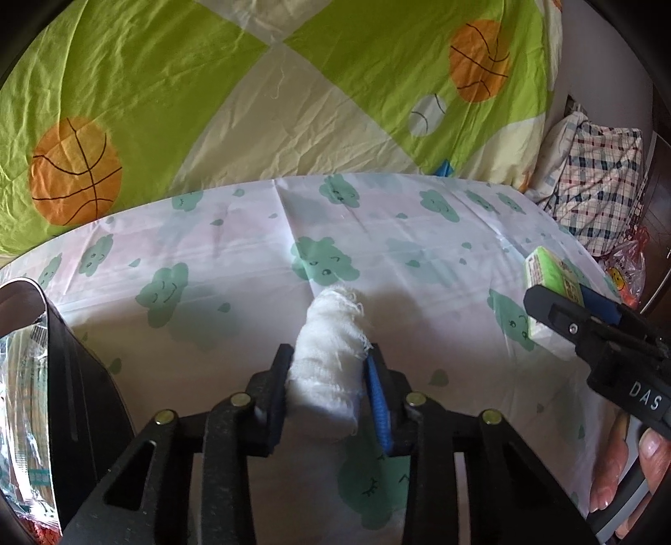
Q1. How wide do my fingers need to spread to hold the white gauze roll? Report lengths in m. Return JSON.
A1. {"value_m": 0.029}

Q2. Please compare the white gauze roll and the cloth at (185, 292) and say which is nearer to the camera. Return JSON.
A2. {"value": "white gauze roll"}

